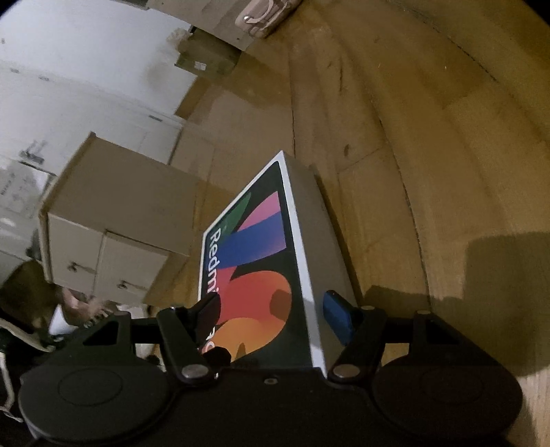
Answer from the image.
- range to the Redmi Pad SE box: 8 inches
- point (431,49) / point (380,254) distance: 10 inches
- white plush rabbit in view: 0
- depth at point (178,106): 61 inches
